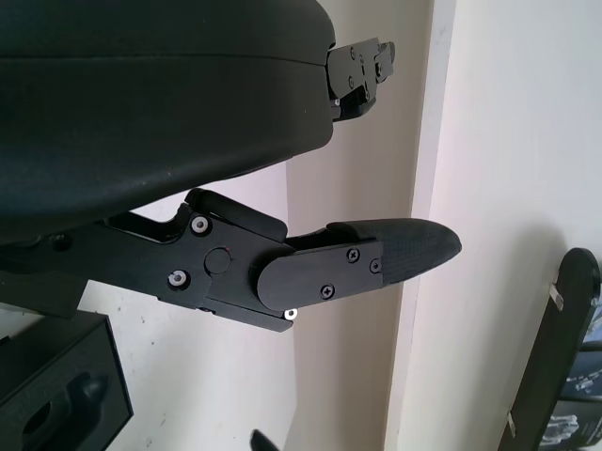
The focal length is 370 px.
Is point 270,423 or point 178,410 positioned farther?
point 270,423

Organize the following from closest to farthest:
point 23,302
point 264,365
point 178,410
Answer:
point 23,302
point 178,410
point 264,365

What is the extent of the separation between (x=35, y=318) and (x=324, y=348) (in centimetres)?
61.1

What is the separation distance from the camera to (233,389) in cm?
51.1

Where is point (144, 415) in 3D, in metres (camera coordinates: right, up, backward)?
(-0.137, -0.169, -0.320)

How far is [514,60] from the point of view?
0.450 m

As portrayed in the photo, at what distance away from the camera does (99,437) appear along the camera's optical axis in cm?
21.6

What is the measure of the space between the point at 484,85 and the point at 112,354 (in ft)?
1.633

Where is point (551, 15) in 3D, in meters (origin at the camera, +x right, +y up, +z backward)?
(0.291, 0.241, -0.425)

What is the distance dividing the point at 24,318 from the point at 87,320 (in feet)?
0.109

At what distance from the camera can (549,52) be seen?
1.441 feet

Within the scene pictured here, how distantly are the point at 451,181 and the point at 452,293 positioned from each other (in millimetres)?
196

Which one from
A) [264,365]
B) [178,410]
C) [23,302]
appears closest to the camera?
[23,302]

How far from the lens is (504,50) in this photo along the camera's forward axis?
1.467ft

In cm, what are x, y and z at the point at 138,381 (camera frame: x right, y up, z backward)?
(-13.7, -13.3, -30.8)

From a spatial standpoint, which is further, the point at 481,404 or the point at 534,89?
the point at 481,404

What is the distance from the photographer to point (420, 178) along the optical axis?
493mm

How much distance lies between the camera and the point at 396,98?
0.512 m

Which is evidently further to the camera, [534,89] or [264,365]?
[264,365]

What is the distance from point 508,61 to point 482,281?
1.065 ft

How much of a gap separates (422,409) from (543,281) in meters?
0.354

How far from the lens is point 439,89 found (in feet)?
1.465

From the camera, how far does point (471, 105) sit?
48.1 cm
